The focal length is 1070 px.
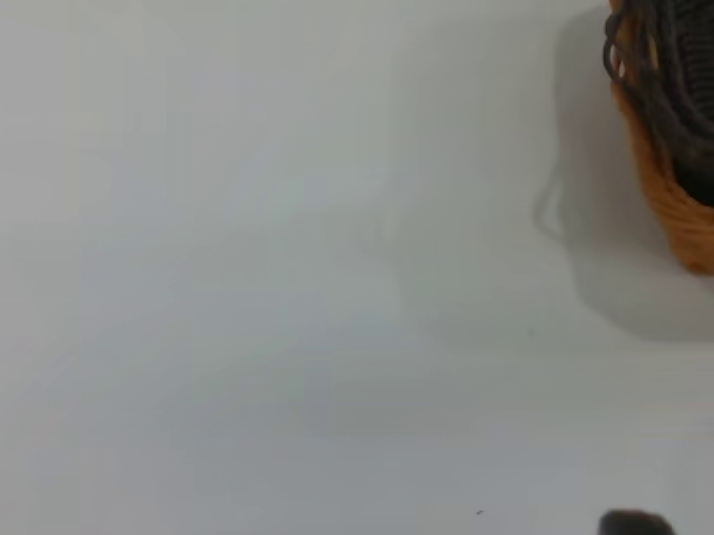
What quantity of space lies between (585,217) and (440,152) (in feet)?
0.28

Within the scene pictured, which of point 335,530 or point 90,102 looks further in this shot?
point 90,102

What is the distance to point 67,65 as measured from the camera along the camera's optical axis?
2.010ft

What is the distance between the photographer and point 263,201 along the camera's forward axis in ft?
1.86

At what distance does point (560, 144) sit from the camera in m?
0.58

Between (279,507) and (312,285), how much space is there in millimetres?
116

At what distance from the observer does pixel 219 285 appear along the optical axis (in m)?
0.54

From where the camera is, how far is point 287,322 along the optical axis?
1.746 feet

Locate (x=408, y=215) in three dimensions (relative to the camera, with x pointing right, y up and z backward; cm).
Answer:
(2.7, 2.7, -56.0)

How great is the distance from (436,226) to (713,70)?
165mm

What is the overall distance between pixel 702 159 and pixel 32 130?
35.0 cm

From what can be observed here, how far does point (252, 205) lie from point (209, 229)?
0.03 metres

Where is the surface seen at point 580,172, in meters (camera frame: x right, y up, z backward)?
(0.119, 0.051, -0.570)

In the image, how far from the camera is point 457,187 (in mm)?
568

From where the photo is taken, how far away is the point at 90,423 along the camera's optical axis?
509 mm

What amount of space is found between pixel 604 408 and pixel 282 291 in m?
0.17

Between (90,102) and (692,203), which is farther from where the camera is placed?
(90,102)

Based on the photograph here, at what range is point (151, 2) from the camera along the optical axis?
0.63 m

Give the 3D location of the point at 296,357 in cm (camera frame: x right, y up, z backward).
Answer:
(-2.9, -4.4, -52.2)

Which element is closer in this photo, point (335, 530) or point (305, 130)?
point (335, 530)

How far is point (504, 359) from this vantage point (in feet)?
1.70
